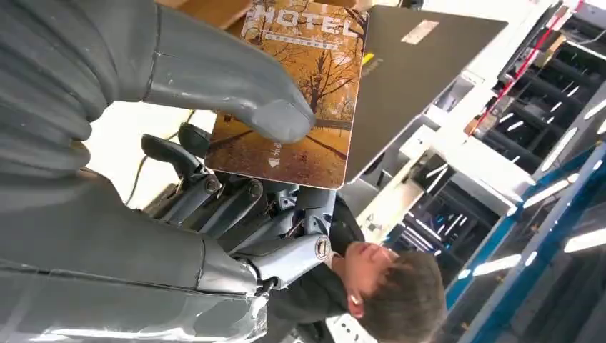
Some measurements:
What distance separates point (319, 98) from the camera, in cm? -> 12.3
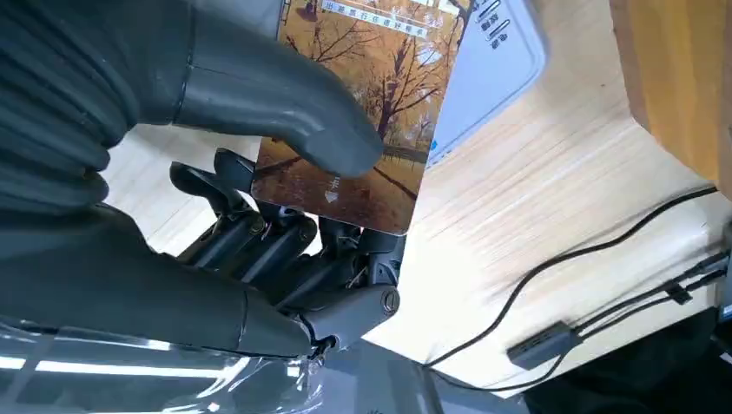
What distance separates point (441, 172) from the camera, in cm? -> 20.4
